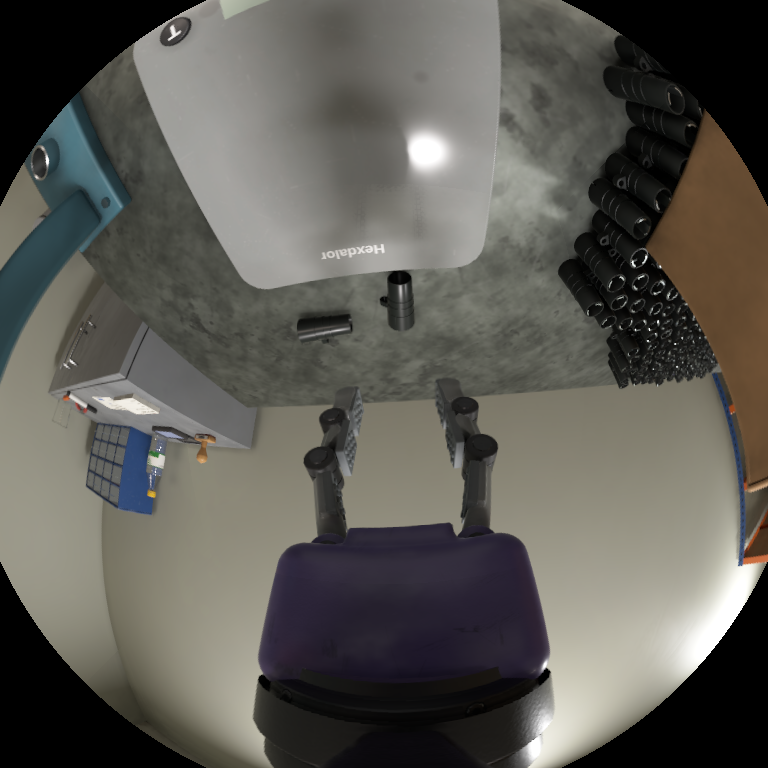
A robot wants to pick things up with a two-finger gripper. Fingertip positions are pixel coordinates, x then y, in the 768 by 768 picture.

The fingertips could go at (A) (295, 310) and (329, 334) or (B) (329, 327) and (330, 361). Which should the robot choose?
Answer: A

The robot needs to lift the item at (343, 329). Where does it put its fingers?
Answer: [[295, 328], [362, 320]]

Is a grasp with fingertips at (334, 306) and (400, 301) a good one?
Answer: No

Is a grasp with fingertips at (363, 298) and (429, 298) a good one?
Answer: Yes

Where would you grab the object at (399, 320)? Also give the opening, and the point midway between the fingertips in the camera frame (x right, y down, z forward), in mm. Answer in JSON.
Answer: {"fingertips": [[366, 299], [426, 295]], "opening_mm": 49, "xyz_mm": [10, -70, 197]}

